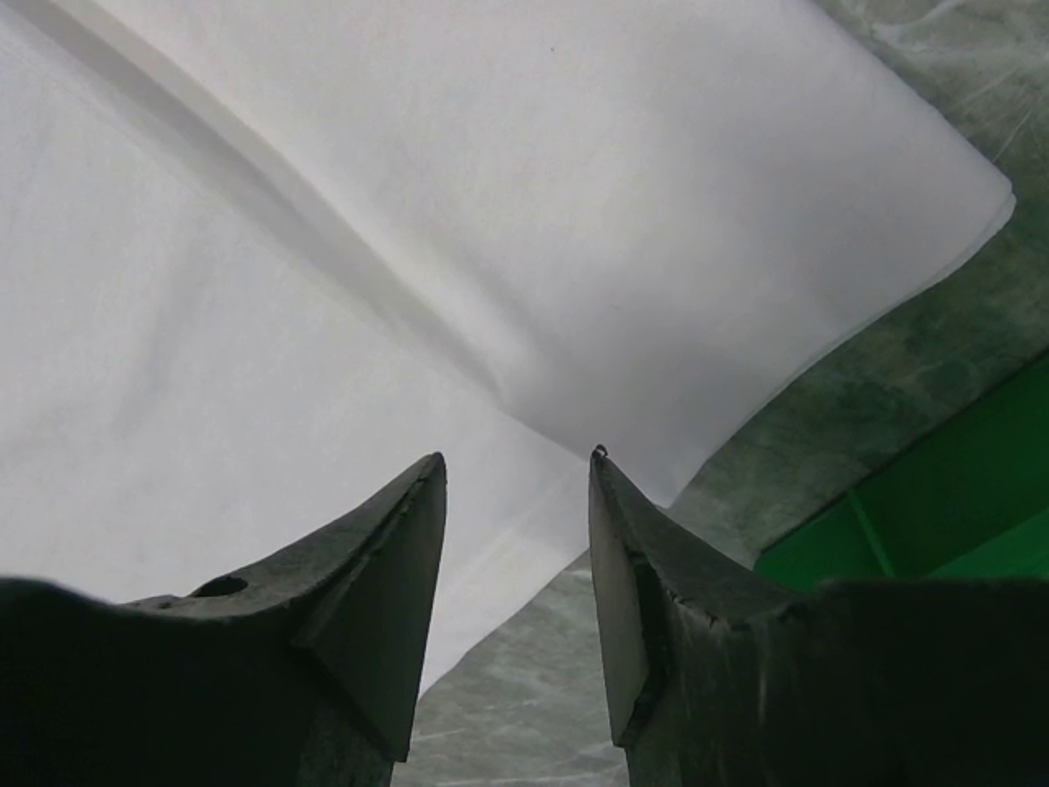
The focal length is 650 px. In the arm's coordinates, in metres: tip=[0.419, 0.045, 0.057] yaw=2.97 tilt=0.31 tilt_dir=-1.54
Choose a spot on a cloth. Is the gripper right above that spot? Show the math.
Cloth: pixel (325, 241)
Spot straight below the gripper: (530, 376)
Error right in the picture ≈ -0.053 m
Error up in the picture ≈ 0.040 m
Picture right, in the arm's axes = (cos(yaw), sin(yaw)) = (cos(2.97), sin(2.97)) = (-0.985, 0.171)
Picture up, in the arm's axes = (-sin(yaw), cos(yaw)) = (-0.171, -0.985)
Move = error right × picture right + error up × picture up = -0.053 × (-0.985, 0.171) + 0.040 × (-0.171, -0.985) = (0.045, -0.048) m
Target = tip + move = (0.419, 0.045) + (0.045, -0.048) = (0.464, -0.003) m
Distance to move = √(0.045² + (-0.048)²) = 0.066 m
Lined up (within 0.02 m)? 0.066 ≥ 0.02, so no
